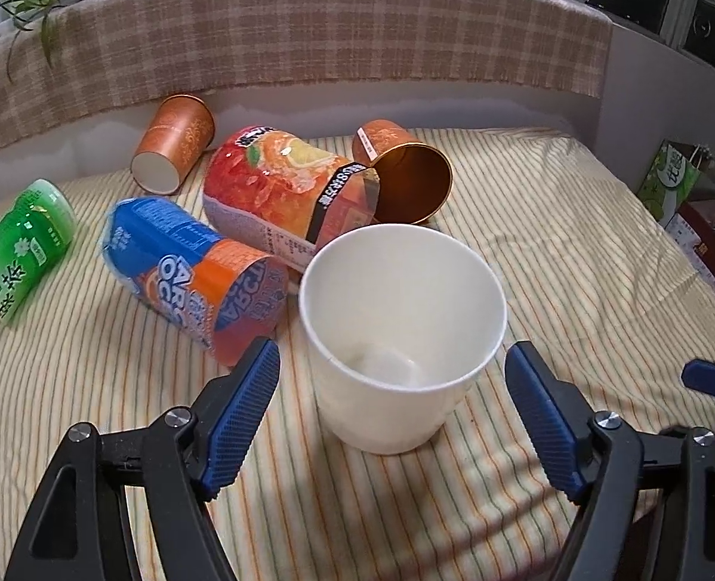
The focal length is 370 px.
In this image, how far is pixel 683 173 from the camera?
1.561ft

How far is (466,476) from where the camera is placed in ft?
0.55

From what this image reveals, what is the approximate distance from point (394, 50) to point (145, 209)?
0.961ft

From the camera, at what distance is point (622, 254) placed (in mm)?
268

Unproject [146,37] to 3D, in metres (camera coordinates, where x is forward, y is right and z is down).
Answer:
(0.249, -0.215, -0.235)

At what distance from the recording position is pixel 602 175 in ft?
1.17

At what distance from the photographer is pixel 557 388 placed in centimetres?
8.3

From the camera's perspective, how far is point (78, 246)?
0.841 feet

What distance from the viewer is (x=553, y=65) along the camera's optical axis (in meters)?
0.36

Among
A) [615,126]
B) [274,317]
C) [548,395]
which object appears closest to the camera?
[548,395]

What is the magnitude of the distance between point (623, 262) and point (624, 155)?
43.4 centimetres

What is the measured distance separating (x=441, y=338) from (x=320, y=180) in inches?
4.16

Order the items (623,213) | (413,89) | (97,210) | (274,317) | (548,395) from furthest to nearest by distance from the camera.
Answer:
(413,89), (623,213), (97,210), (274,317), (548,395)

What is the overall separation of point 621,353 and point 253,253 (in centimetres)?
25.1

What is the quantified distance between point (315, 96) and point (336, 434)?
13.05 inches

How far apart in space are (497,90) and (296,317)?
0.37 metres

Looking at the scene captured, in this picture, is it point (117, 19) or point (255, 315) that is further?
point (117, 19)

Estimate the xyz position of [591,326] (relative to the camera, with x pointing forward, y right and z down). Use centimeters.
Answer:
(22.6, 16.7, 3.1)

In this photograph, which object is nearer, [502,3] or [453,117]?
[502,3]

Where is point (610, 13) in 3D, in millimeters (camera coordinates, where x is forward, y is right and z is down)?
(880, 1006, -1089)

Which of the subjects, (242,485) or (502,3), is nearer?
(242,485)

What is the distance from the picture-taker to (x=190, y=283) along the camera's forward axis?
0.17 metres

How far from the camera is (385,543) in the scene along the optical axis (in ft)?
0.48
